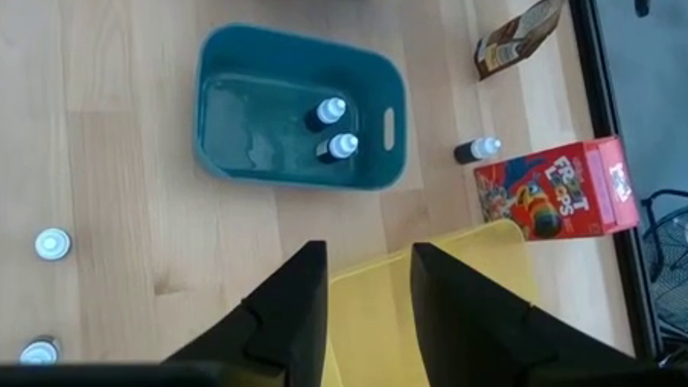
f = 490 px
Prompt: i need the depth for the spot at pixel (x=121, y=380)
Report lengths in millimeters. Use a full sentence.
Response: The distance between the lens and the spot at pixel (x=121, y=380) is 34 millimetres.

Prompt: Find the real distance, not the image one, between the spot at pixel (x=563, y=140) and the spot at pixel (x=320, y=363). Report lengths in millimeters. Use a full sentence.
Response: Taking depth into account, the spot at pixel (x=563, y=140) and the spot at pixel (x=320, y=363) are 514 millimetres apart.

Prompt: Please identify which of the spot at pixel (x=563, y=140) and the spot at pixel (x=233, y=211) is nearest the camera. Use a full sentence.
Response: Of the spot at pixel (x=233, y=211) and the spot at pixel (x=563, y=140), the one nearer the lens is the spot at pixel (x=233, y=211).

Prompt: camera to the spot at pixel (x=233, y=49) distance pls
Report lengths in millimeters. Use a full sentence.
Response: From the lens, the spot at pixel (x=233, y=49) is about 347 millimetres away.

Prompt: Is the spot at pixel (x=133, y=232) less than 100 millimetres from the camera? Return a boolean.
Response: False

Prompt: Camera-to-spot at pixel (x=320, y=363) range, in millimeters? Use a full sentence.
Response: The range from the camera to the spot at pixel (x=320, y=363) is 90 millimetres.

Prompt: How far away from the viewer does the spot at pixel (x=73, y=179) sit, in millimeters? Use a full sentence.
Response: The depth at the spot at pixel (x=73, y=179) is 322 millimetres.

